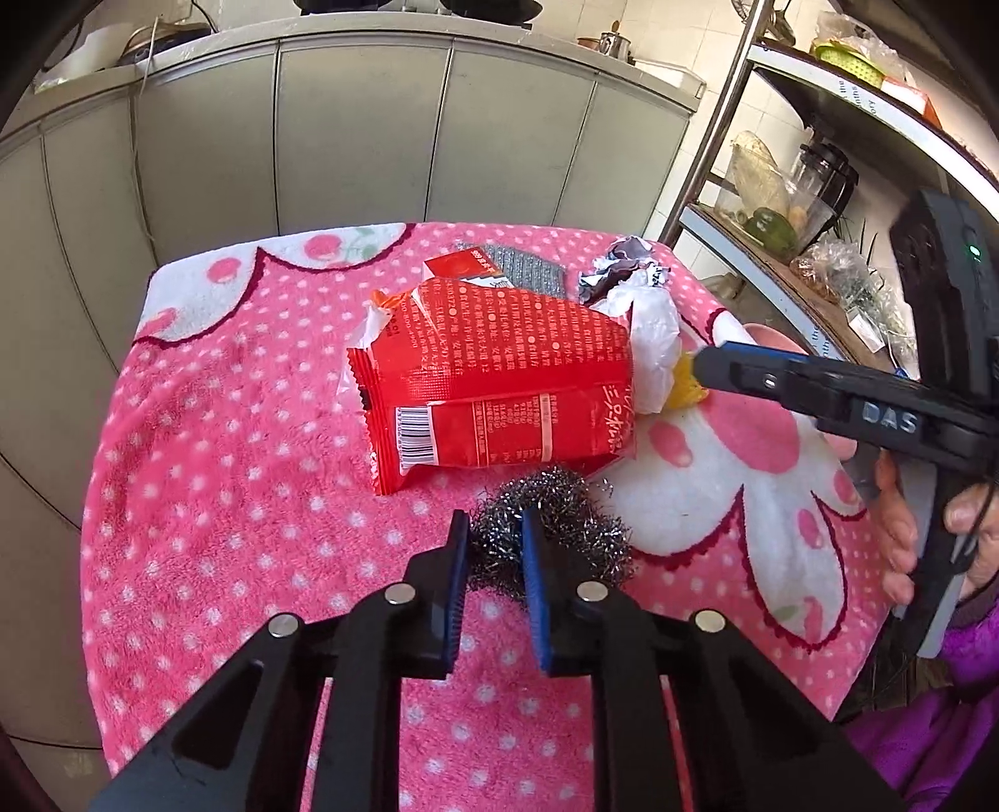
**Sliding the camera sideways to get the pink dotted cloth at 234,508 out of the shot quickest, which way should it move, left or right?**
right

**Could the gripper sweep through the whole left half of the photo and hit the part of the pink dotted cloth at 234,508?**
yes

